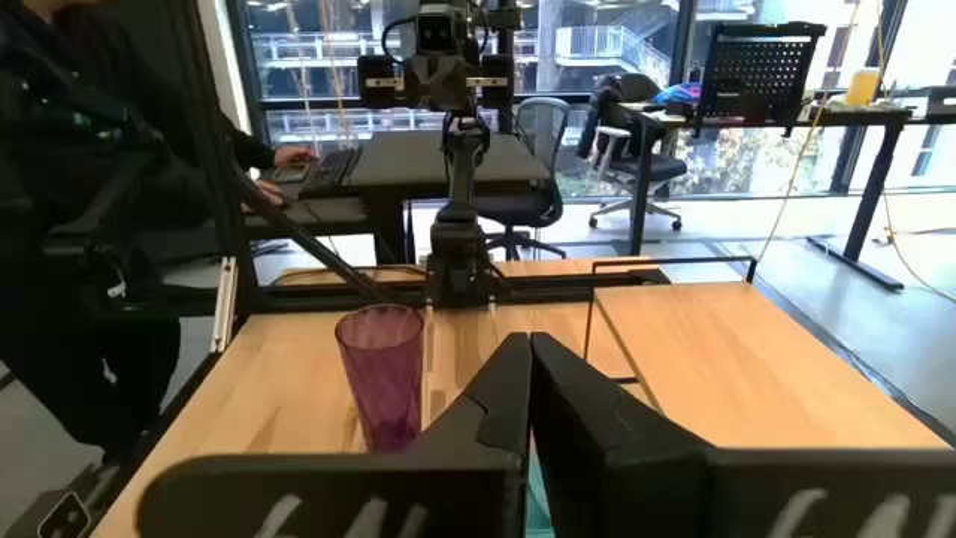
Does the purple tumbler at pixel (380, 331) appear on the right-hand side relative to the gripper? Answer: No
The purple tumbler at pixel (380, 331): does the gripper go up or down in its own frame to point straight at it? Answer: Down
